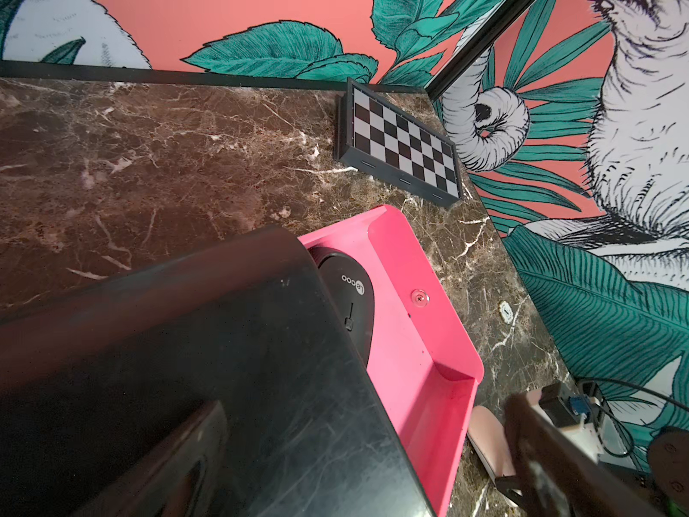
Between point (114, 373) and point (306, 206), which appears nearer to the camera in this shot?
point (114, 373)

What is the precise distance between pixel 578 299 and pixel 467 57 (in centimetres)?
56.2

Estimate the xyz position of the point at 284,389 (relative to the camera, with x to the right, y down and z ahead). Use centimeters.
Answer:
(-2.3, 4.8, 11.7)

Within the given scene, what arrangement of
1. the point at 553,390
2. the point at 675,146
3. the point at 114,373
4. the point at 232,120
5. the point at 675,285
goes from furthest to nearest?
the point at 675,285
the point at 675,146
the point at 232,120
the point at 553,390
the point at 114,373

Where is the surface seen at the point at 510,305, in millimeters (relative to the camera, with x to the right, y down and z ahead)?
(327, 86, 550)

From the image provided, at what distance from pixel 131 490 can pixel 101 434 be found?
3.5 centimetres

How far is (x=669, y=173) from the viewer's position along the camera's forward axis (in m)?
0.45

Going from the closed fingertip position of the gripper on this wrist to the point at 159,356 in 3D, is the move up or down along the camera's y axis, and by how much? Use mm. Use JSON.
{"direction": "up", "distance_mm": 18}

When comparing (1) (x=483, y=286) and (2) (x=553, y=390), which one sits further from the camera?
(1) (x=483, y=286)

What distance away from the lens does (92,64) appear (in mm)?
321

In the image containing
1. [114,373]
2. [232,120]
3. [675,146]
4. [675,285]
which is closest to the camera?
[114,373]

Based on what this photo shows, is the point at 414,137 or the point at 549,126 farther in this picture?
the point at 549,126

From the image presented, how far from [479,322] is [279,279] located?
45.3 centimetres

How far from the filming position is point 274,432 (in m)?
0.11

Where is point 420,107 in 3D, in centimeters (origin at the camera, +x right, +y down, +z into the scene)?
(16.4, -30.4, 60.4)

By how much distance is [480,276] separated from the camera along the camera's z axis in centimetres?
53.1

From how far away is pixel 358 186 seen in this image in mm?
438

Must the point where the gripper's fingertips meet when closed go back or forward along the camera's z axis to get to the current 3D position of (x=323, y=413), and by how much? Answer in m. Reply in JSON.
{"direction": "forward", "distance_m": 0.026}

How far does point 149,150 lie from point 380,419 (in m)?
0.32

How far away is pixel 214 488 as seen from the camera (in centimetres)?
9.6

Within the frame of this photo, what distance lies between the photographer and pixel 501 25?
55.0cm

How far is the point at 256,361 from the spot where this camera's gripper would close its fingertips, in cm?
4.6

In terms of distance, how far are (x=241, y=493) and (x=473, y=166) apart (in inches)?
29.79

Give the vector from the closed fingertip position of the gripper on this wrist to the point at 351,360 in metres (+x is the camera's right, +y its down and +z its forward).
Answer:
(-0.003, -0.003, 0.041)

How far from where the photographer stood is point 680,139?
0.43 m

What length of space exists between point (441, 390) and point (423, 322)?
7.8cm

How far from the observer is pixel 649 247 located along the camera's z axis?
498mm
